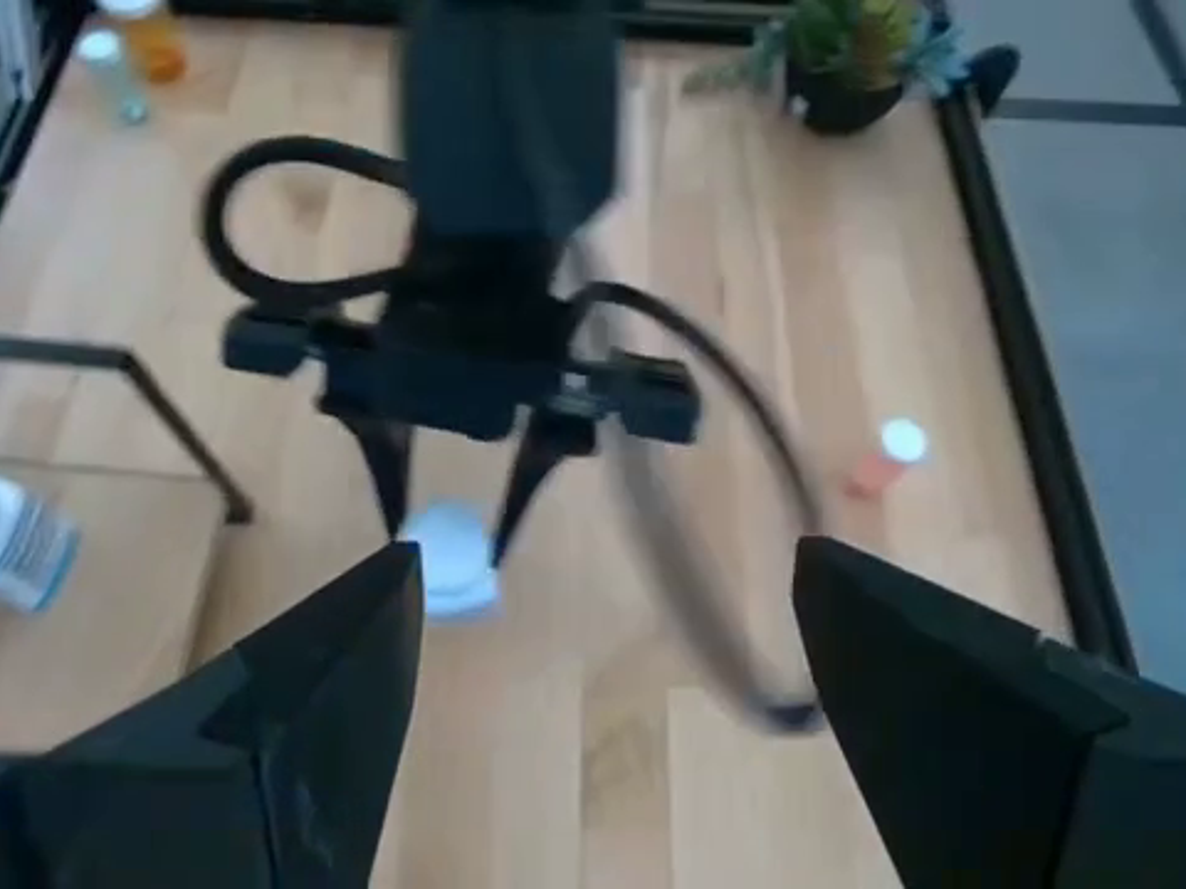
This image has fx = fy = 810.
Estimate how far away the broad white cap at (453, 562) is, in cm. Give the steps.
Actual span ≈ 5.2 cm
Edges: (434, 504), (471, 613)
Apparent span = √((471 - 434)² + (613 - 504)²) = 115 px
Depth = focal length × actual span / apparent span = 810 × 5.2 / 115 = 36.6 cm
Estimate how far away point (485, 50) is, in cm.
19.8
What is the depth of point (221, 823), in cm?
5.2
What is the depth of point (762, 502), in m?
0.499
